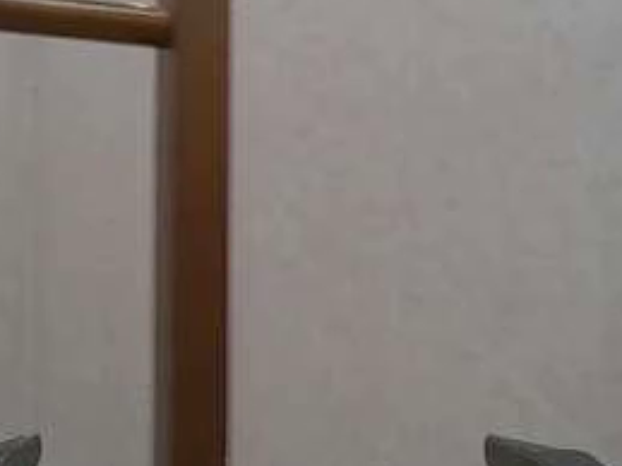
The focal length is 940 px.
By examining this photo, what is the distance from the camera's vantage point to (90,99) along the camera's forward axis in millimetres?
1899

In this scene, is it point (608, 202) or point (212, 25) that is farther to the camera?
point (608, 202)

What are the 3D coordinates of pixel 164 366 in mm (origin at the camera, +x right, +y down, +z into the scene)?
(-82, 74, 516)

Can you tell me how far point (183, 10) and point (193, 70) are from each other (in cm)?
3.4

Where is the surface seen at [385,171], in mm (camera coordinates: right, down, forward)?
(106, -89, 1393)

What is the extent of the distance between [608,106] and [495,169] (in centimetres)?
16.7

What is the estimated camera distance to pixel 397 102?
1.38m

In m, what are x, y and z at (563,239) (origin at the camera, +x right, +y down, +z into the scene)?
(0.306, 0.008, 1.186)

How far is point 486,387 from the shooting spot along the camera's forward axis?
1249 millimetres

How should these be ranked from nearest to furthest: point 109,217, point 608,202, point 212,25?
point 212,25 → point 608,202 → point 109,217

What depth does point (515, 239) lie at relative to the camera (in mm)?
1232

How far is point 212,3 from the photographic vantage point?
52.5cm

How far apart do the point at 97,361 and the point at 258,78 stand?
66.4 cm

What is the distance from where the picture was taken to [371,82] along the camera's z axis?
4.673 ft

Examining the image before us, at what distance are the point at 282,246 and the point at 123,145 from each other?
0.48m

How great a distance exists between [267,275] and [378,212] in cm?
24.7

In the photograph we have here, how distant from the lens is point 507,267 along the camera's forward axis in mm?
1238

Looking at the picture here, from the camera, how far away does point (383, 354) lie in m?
1.37

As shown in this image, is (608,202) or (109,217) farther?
(109,217)

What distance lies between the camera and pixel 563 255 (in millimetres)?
1184

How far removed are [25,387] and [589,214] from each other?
52.01 inches

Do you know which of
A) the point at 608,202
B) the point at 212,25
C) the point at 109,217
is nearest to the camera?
the point at 212,25
